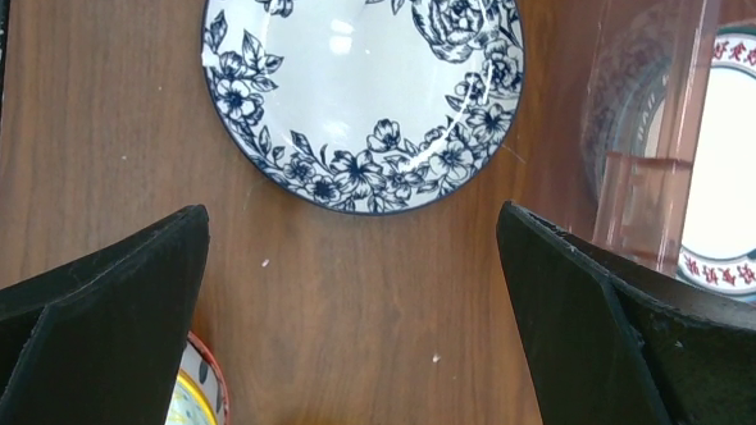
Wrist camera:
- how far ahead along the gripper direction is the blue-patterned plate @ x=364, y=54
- 19 cm
